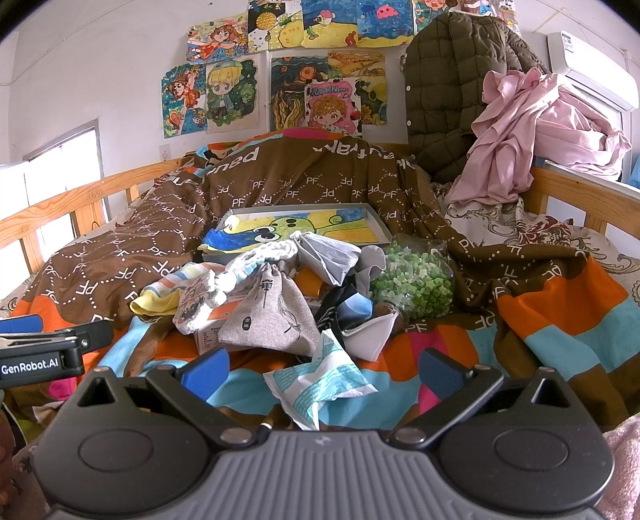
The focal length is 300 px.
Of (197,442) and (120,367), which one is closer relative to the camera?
(197,442)

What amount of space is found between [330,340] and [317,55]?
1325 mm

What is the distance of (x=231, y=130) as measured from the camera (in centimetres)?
122.5

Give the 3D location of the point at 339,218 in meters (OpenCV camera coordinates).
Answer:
(0.036, -0.148, 0.725)

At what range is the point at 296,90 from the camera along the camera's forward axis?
1.140 meters

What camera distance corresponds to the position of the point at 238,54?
1.048 m

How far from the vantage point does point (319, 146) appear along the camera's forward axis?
88.2 centimetres

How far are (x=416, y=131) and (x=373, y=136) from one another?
0.334 metres

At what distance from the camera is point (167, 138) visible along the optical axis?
48.42 inches

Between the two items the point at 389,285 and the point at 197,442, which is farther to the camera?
the point at 389,285

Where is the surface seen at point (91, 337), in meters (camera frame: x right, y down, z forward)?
(-0.152, 0.039, 0.147)

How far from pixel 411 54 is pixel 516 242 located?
868 millimetres

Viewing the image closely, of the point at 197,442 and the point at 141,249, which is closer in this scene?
the point at 197,442

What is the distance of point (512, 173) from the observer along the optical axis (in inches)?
20.49

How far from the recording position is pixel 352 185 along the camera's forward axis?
79.3 centimetres

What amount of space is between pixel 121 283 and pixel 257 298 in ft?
0.827

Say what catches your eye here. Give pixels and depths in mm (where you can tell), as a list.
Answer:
- grey face mask (328, 256): 383 mm
- striped yellow-cuffed sock (168, 291)
- teal-white packet (320, 384): 219 mm
- grey tray (378, 223): 646 mm
- grey drawstring bag (272, 315): 291 mm
- dark green jacket (459, 92): 735 mm

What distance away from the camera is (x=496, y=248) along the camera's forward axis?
37.9cm
